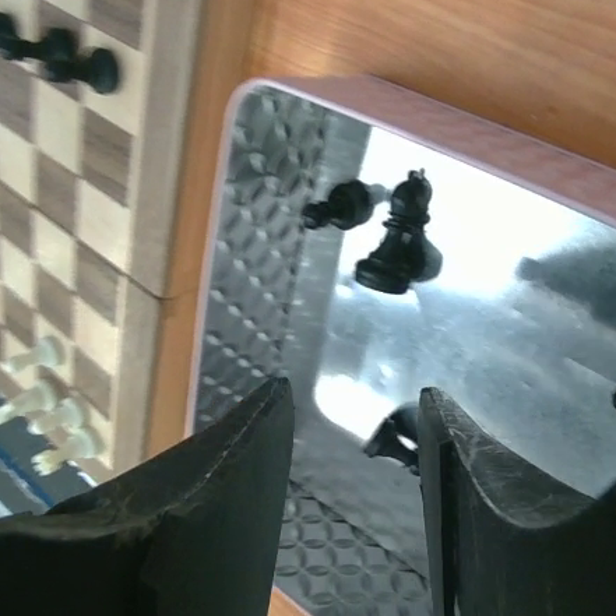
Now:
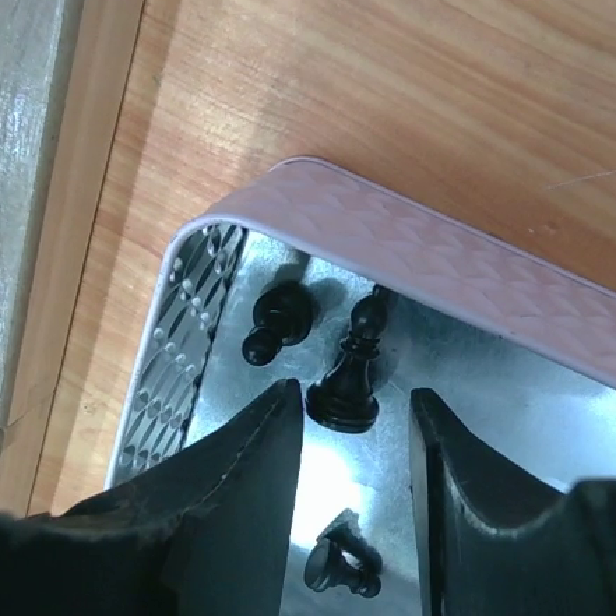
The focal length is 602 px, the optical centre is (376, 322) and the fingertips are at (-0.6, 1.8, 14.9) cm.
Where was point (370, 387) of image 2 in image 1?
[406, 257]
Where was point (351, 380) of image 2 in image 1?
[390, 249]
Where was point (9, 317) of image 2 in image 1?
[169, 205]
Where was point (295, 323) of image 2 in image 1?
[351, 208]
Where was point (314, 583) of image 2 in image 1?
[370, 449]
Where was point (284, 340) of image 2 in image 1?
[339, 220]
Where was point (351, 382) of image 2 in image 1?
[390, 250]
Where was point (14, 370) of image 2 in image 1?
[172, 251]
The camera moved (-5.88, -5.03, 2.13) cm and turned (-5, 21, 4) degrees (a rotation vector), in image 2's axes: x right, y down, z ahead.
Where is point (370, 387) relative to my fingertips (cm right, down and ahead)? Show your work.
In image 1: (406, 257)
Lens distortion: small
With the camera's turn undone = (406, 257) rotated by (5, -21, -4) degrees = (170, 204)
Shift in x = 170 − 370 = -200 px
Pixels from centre = 170 − 376 = -206 px
Depth = (focal length × move right − pixels from centre × move ahead) / shift = (602 × (-5.88) − (-206) × 2.13) / (-200) = (-3539.76 − (-438.78)) / (-200) = -3100.98 / (-200) = 15.5 cm
Right of the camera = (x − centre x) × depth / focal length = (370 − 376) × 15.5 / 602 = -0.2 cm
Down from the camera = (y − centre y) × depth / focal length = (387 − 322) × 15.5 / 602 = 1.7 cm
Offset = (right, down, depth) − fingertips = (-0.2, 1.7, 15.5) − (-0.6, 1.8, 14.9) = (0.4, -0.1, 0.6) cm
Between the fingers? yes
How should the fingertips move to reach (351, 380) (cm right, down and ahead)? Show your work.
In image 1: (390, 249)
Lens distortion: small
With the camera's turn undone = (390, 249) rotated by (5, -21, -4) degrees = (152, 195)
Shift in x = 152 − 351 = -199 px
Pixels from centre = 152 − 376 = -224 px
Depth = (focal length × move right − pixels from centre × move ahead) / shift = (602 × (-5.88) − (-224) × 2.13) / (-199) = (-3539.76 − (-477.12)) / (-199) = -3062.64 / (-199) = 15.4 cm
Right of the camera = (x − centre x) × depth / focal length = (351 − 376) × 15.4 / 602 = -0.6 cm
Down from the camera = (y − centre y) × depth / focal length = (380 − 322) × 15.4 / 602 = 1.5 cm
Offset = (right, down, depth) − fingertips = (-0.6, 1.5, 15.4) − (-0.6, 1.8, 14.9) = (0.0, -0.3, 0.5) cm
Between the fingers? maybe
